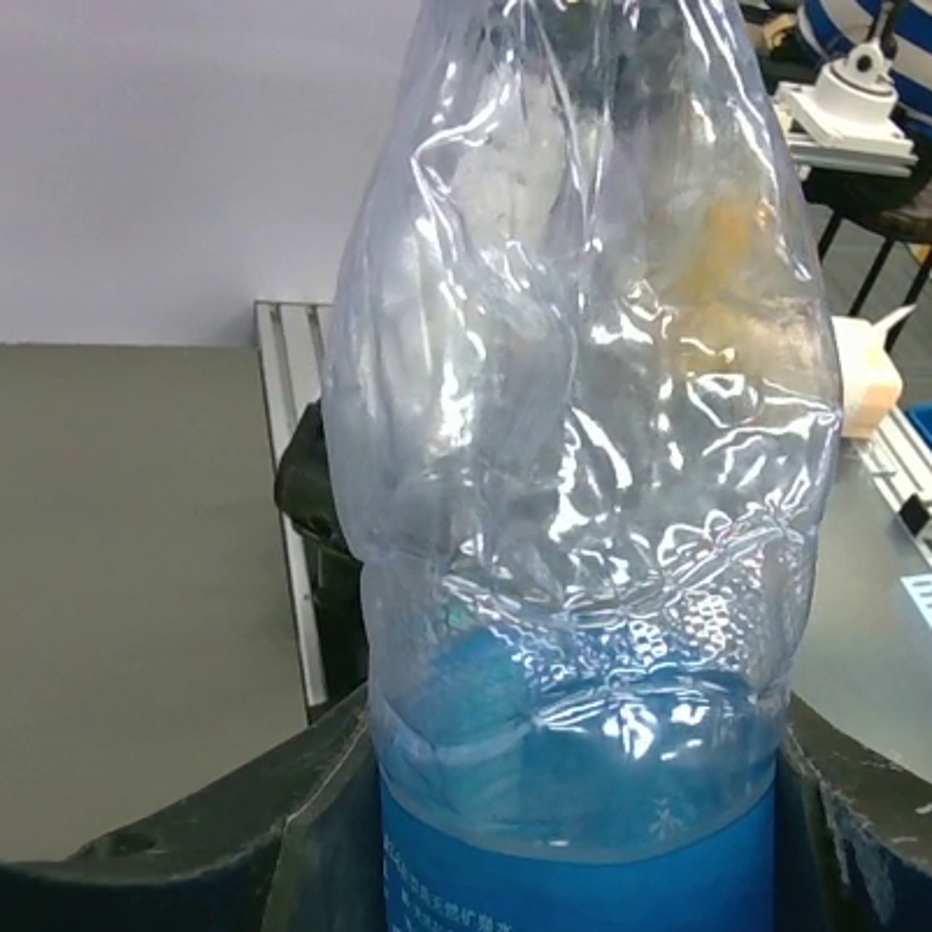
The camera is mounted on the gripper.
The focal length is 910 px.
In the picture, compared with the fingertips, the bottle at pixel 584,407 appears higher.
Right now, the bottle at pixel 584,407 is 0.069 metres from the gripper tips.
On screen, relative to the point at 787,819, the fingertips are higher.
